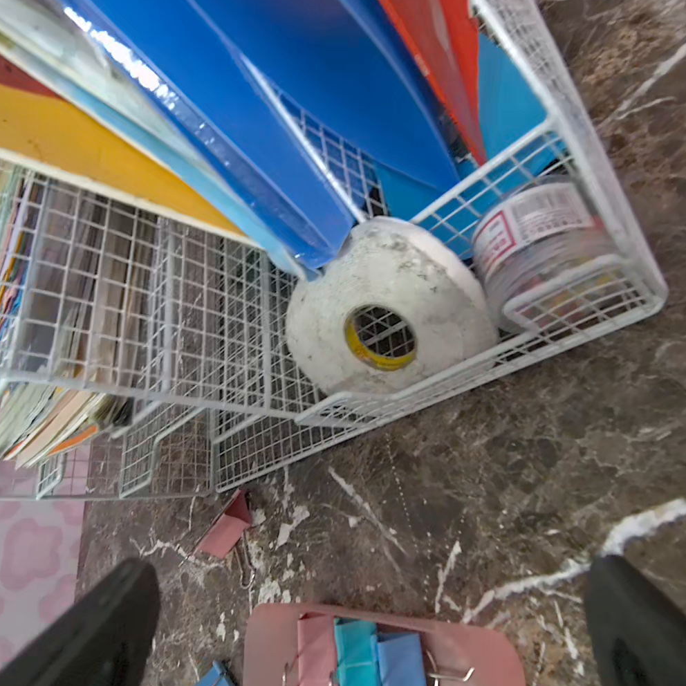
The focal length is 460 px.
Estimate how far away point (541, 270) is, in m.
0.19
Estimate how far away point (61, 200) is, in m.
0.21
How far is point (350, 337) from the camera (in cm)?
26.4
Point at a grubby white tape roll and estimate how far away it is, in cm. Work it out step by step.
Location: (391, 294)
Opposite edges: (348, 240), (415, 382)
Size in pixels = √((415 - 348)² + (382 - 240)²) = 157 px
True size ≈ 8.1 cm
Depth = focal length · true size / size in pixels = 460 · 8.1 / 157 = 23.7 cm
